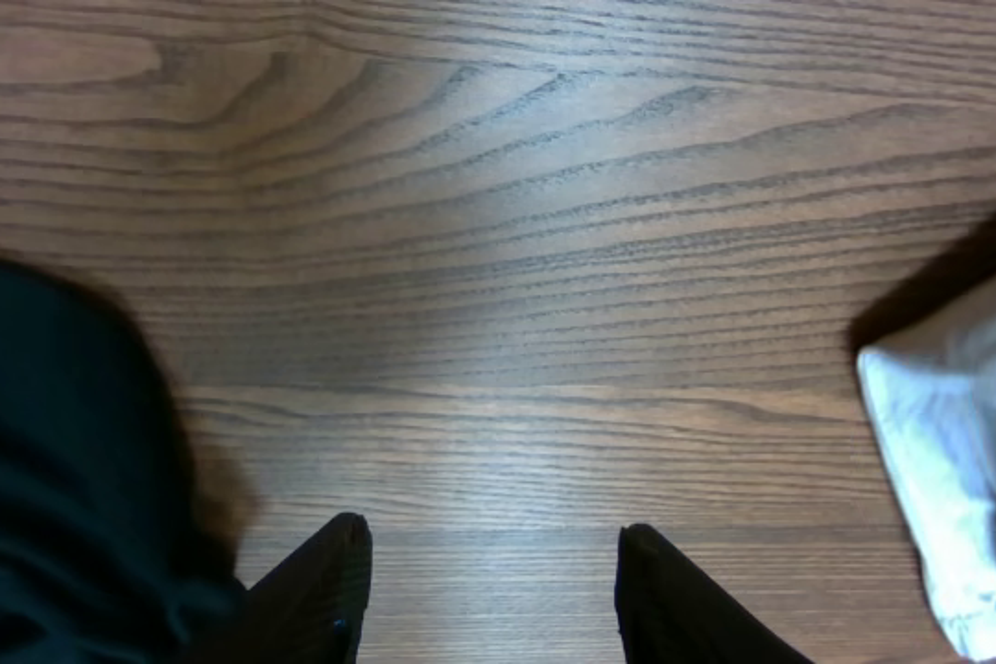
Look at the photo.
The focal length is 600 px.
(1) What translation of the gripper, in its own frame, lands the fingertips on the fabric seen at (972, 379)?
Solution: Right 19.9 cm, down 5.4 cm and forward 14.5 cm.
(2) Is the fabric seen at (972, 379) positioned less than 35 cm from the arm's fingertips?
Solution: Yes.
